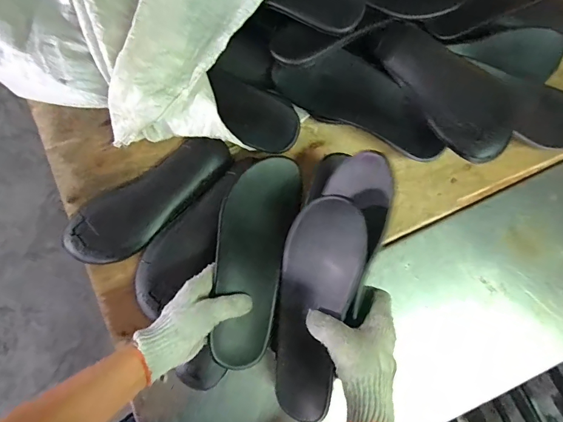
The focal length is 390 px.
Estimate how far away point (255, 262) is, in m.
0.461
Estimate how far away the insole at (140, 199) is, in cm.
56.0
